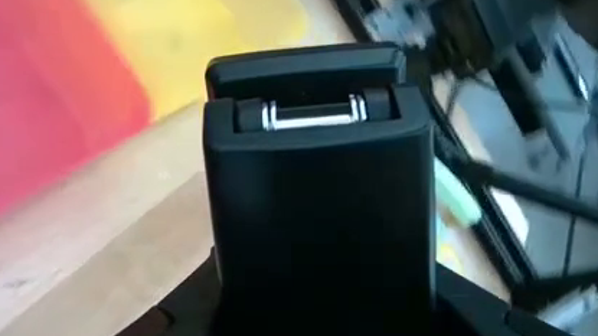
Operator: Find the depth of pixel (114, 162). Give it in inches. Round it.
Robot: 13 inches
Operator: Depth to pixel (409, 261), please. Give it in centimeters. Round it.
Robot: 7 centimeters
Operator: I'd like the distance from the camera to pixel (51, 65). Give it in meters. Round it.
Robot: 0.30 meters
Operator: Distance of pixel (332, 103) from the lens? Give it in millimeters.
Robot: 78 millimeters
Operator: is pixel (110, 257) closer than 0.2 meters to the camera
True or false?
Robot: false
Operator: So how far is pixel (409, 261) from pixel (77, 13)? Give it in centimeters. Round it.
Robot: 32 centimeters
